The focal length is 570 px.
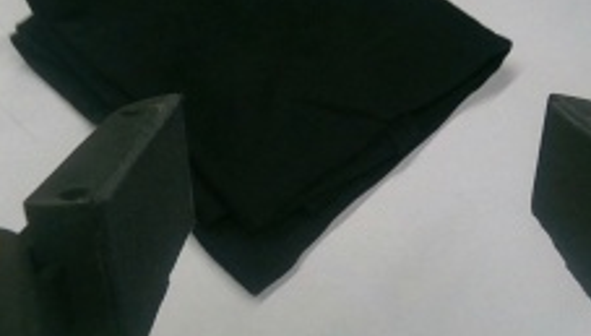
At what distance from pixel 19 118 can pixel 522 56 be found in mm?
240

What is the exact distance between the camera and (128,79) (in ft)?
0.791

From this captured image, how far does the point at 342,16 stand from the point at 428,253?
0.121 meters

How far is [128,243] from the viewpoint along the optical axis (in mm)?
84

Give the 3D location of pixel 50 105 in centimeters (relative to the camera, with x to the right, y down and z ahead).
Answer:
(-11.0, -2.8, 26.3)

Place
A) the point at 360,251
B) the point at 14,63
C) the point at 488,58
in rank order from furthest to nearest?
the point at 14,63 → the point at 488,58 → the point at 360,251

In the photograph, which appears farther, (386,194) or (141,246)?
(386,194)

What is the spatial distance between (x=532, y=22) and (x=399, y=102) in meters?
0.119

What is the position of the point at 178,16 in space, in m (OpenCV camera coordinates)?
(-0.054, -0.071, 0.268)

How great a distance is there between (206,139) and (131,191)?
135 millimetres

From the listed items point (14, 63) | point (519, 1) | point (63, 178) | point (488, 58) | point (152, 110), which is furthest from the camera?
point (519, 1)

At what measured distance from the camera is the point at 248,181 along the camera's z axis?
20.8cm

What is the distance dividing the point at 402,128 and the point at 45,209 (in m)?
0.175

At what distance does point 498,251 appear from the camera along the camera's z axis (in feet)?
0.667

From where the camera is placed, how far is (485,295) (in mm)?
192

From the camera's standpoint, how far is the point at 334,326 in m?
0.186

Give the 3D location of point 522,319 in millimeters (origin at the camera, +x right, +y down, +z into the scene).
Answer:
(77, 51, 185)

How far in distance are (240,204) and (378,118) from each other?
0.221 feet

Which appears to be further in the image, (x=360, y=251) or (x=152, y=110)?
(x=360, y=251)

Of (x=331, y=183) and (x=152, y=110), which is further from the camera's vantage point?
(x=331, y=183)

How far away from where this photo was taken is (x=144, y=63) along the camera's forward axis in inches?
9.75

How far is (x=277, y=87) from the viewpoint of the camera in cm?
23.9

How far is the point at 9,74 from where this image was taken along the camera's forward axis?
0.277m
